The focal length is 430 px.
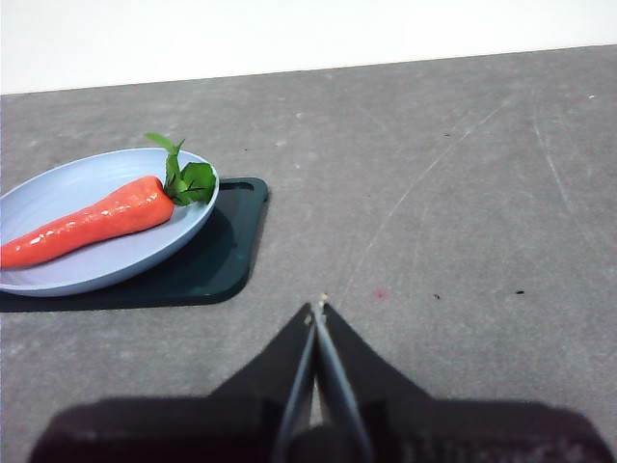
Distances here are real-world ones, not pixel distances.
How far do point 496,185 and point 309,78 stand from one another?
396 mm

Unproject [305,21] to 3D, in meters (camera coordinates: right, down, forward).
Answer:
(-0.017, -0.325, 0.680)

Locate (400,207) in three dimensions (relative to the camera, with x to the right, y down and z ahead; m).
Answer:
(0.072, -0.019, 0.370)

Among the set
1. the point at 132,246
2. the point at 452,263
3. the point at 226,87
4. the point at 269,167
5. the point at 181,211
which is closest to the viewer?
the point at 452,263

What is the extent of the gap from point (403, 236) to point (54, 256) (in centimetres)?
26.7

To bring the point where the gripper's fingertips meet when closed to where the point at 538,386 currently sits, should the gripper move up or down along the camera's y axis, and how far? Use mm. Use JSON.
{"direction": "down", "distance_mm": 51}

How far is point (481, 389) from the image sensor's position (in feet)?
0.752

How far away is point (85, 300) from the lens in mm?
303

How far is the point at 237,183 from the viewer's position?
41.7 centimetres

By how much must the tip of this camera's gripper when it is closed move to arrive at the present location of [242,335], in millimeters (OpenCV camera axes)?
(-48, 37, 152)

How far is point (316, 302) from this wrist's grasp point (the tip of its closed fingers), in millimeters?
169

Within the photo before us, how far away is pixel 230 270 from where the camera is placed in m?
0.316

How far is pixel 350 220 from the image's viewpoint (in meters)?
0.363

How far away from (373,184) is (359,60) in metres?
0.384

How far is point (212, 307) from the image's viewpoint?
297 millimetres

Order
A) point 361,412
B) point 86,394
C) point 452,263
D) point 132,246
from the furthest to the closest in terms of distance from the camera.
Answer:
point 132,246
point 452,263
point 86,394
point 361,412

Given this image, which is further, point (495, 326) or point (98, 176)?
point (98, 176)

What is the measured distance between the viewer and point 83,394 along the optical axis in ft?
0.823

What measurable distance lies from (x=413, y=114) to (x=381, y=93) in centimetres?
9.0

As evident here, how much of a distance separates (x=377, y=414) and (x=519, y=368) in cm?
20.8

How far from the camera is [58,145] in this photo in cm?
55.6

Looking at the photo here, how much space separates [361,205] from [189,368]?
19.6 cm

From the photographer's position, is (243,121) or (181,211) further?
(243,121)

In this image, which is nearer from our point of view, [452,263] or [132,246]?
[452,263]

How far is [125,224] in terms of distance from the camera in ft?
1.124

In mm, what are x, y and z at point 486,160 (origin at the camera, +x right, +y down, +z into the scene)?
(164, -67, 420)

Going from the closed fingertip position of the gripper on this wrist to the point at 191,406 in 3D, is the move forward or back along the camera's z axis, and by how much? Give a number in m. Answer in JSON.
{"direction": "back", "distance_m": 0.067}
